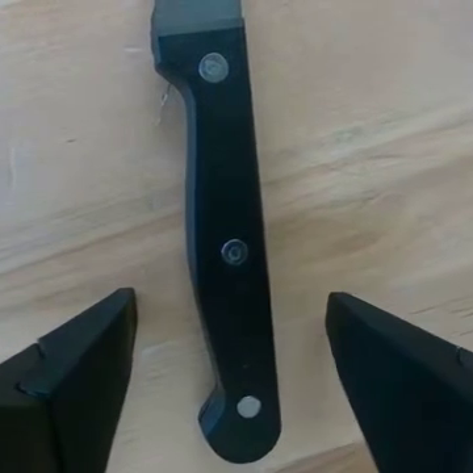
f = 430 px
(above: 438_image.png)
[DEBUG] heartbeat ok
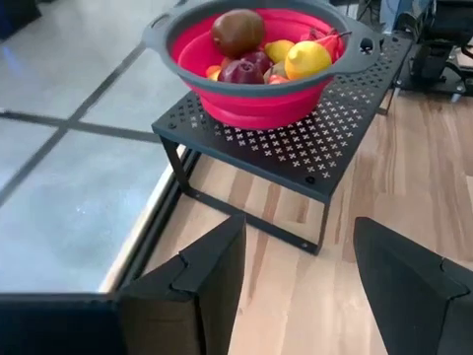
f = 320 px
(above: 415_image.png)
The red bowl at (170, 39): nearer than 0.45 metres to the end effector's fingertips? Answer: yes
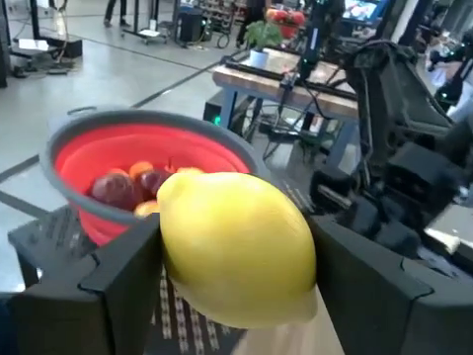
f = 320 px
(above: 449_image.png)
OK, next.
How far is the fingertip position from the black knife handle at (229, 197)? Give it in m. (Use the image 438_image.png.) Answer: My estimate: 0.034 metres.
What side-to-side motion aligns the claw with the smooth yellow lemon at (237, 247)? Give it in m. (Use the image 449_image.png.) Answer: Maybe 0.003 metres left.
